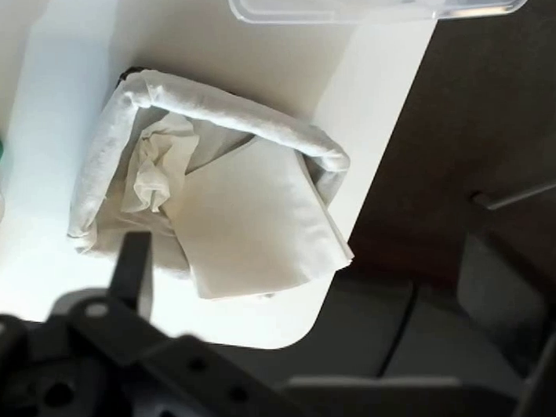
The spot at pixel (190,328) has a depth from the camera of 0.593 metres.
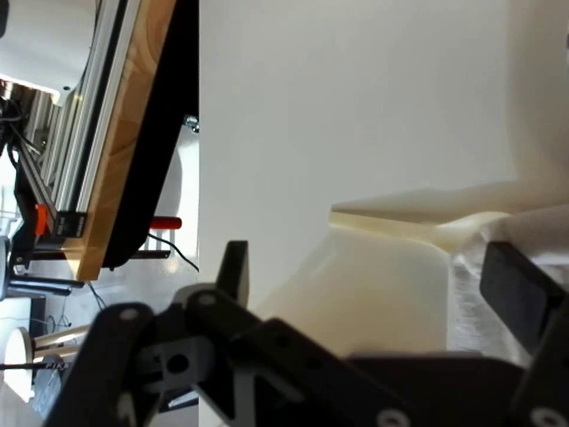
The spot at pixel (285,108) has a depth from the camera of 0.380 metres.
